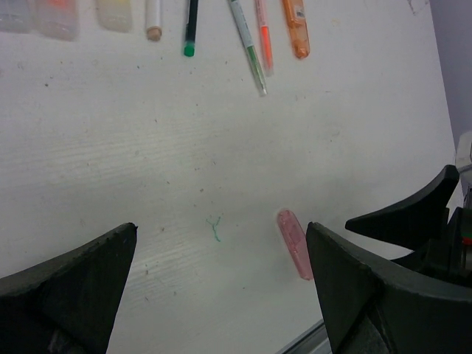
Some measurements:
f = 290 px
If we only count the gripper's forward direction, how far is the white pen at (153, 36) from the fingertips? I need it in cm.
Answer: 17.7 centimeters
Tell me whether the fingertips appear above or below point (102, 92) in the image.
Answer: Below
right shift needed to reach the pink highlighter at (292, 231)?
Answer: Yes
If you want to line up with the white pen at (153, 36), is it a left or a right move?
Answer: Left
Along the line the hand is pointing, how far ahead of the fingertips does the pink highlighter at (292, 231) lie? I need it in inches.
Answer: 3.5 inches
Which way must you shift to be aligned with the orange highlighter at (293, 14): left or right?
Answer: Right
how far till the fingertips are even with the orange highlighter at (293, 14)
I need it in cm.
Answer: 29.5 centimeters
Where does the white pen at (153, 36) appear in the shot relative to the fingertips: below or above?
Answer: Above
